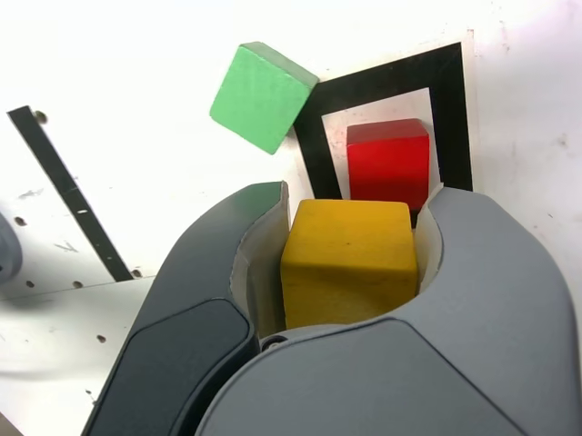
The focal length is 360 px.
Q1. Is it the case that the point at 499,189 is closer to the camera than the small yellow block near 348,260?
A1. No

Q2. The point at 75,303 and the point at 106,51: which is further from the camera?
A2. The point at 75,303

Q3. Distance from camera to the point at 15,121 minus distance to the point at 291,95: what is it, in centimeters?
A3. About 7.5 cm

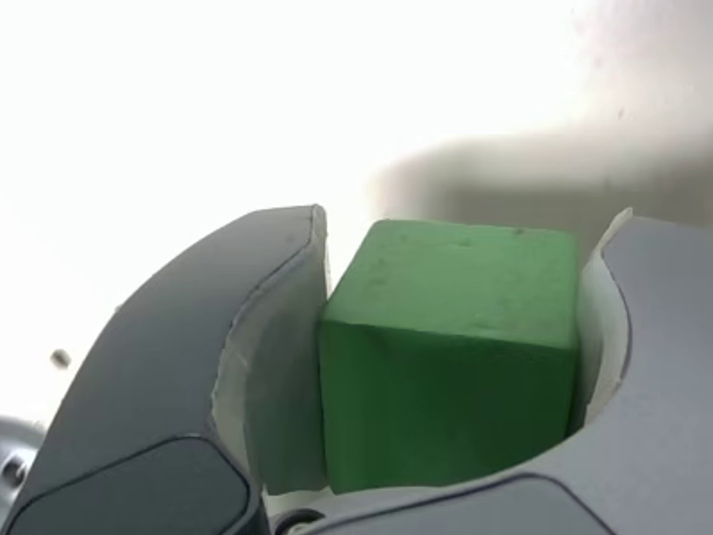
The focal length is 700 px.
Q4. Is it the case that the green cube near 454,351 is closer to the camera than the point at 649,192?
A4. Yes

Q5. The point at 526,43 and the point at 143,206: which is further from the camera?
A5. The point at 143,206

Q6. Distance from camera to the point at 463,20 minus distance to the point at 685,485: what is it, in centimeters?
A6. About 11.0 cm

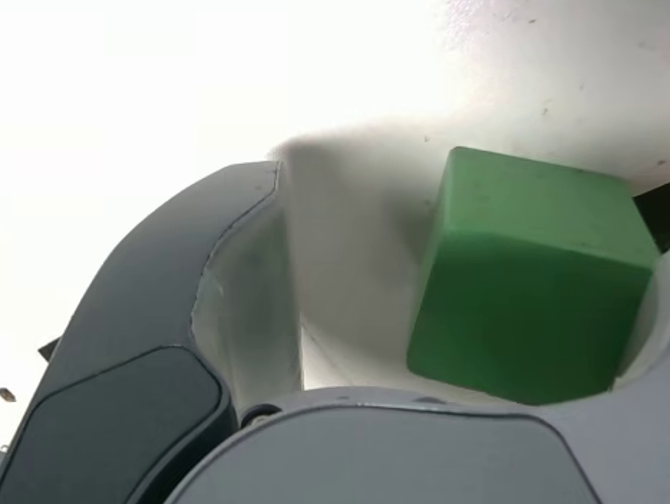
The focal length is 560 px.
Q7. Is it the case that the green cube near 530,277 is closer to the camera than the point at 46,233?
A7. Yes

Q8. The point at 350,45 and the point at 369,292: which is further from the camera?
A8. The point at 369,292

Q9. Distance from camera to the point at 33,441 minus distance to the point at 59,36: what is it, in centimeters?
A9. About -8.0 cm

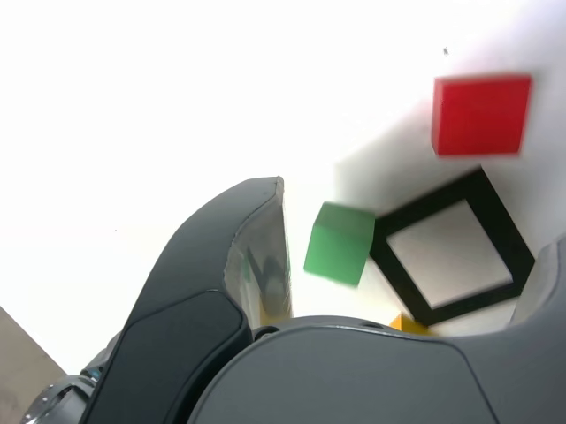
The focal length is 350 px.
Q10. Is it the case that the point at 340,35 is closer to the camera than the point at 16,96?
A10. Yes

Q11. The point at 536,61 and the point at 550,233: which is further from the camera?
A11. The point at 550,233

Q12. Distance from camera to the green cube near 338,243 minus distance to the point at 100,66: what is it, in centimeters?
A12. About -4.1 cm

